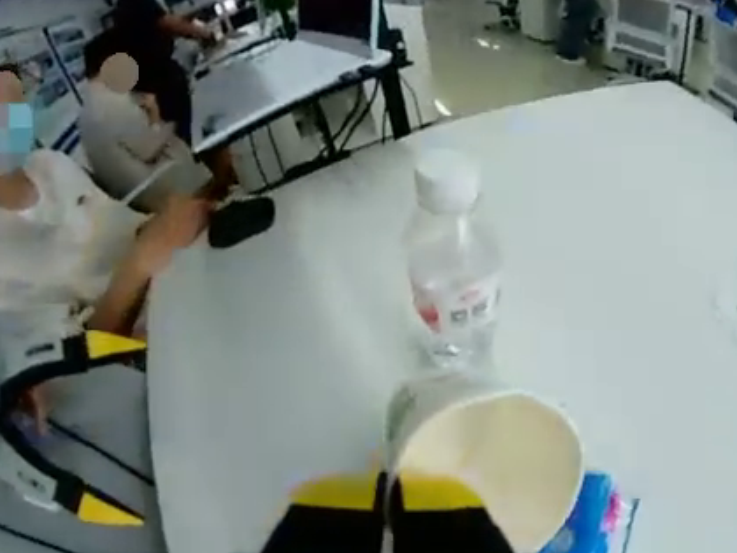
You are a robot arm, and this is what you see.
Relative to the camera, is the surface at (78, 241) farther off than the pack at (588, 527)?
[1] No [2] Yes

2

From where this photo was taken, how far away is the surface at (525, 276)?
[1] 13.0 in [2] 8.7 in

1

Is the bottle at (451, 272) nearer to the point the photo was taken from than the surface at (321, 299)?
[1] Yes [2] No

1

